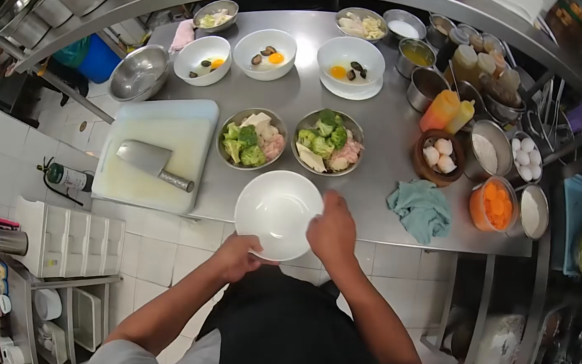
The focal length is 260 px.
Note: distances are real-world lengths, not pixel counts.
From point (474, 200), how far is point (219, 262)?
639 mm

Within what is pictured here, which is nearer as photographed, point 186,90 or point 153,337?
point 153,337

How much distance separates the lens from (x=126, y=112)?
70.9 centimetres

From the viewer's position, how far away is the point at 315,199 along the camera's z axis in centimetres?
57.9

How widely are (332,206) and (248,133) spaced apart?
26.3 centimetres

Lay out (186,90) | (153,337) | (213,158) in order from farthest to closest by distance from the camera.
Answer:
(186,90)
(213,158)
(153,337)

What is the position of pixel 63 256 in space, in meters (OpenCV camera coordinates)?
(-1.184, 0.374, 0.906)

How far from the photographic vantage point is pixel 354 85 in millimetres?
663

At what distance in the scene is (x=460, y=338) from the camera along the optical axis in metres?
1.05

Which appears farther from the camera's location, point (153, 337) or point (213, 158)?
point (213, 158)

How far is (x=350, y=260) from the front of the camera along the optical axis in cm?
43.1

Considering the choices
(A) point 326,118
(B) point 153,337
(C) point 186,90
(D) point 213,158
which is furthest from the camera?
(C) point 186,90

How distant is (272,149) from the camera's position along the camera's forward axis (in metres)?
0.61

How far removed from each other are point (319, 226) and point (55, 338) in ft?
4.95

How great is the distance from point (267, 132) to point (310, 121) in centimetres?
11.4

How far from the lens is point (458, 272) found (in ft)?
3.42

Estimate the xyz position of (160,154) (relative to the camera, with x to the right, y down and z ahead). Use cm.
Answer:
(-36.3, -8.3, 65.0)

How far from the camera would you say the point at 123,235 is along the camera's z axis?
4.701ft

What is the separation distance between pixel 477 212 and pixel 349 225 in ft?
1.26

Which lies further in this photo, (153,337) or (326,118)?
(326,118)

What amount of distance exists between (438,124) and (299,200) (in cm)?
41.5

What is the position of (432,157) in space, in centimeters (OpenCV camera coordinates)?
(35.9, -6.7, 57.4)

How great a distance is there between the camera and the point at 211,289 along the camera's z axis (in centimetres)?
42.6
